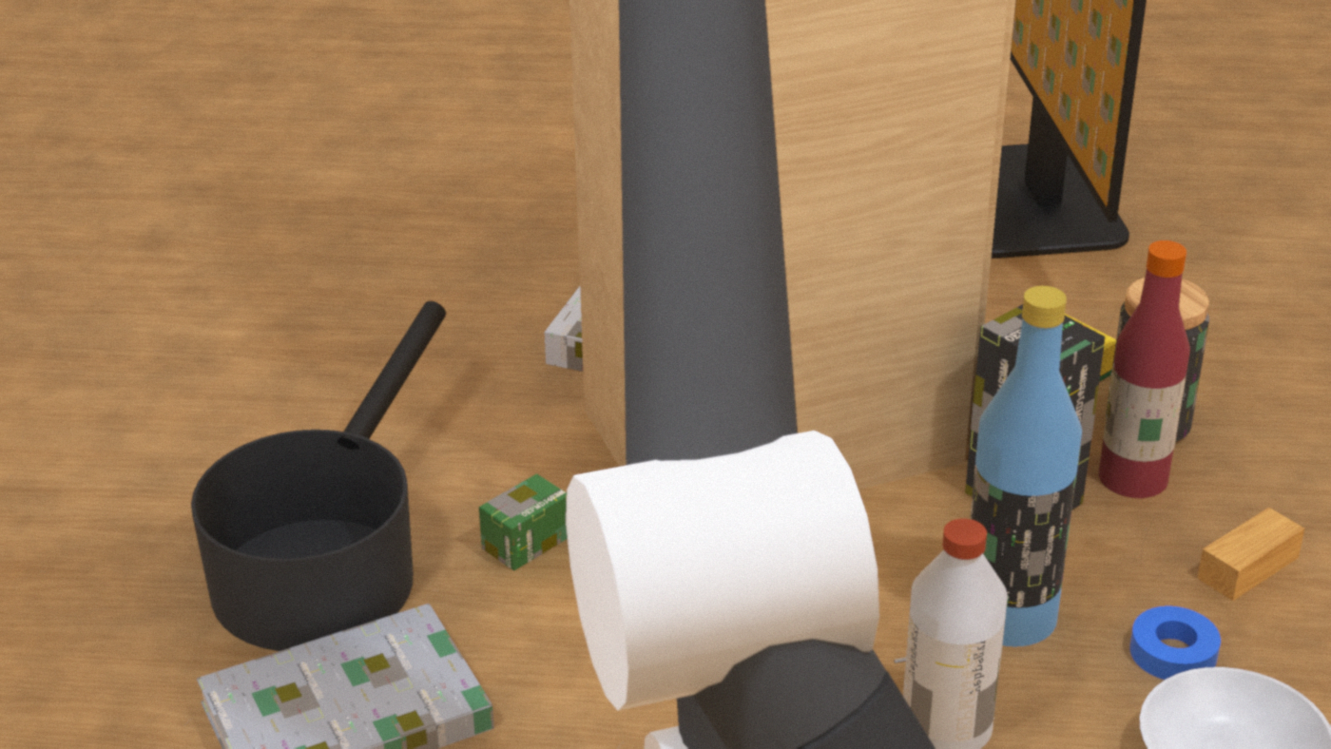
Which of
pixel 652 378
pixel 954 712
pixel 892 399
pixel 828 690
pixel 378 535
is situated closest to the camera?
pixel 828 690

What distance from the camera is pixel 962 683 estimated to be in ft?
4.88

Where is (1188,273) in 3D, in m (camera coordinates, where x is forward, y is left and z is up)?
(2.080, -0.525, 0.102)

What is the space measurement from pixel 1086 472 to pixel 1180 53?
912 mm

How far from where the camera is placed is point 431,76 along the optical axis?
245.7 cm

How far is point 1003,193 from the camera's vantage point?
219.6 centimetres

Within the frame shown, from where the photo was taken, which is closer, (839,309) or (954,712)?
(954,712)

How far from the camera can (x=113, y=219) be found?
2186mm

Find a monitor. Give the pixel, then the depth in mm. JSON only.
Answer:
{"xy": [1072, 114], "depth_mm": 1999}

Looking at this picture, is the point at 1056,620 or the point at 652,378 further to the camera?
the point at 1056,620

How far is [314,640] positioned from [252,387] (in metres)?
0.38

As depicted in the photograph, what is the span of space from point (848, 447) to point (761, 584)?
983mm

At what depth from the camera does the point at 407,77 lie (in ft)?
8.05

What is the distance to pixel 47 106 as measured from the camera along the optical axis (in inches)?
94.48

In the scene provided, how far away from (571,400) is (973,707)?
55.3 cm

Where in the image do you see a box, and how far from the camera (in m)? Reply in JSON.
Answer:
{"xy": [524, 522], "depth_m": 1.689}

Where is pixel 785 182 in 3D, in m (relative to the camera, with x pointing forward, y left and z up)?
(1.588, -0.092, 0.148)

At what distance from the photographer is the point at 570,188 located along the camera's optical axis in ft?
7.32

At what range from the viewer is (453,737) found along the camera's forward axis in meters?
1.54
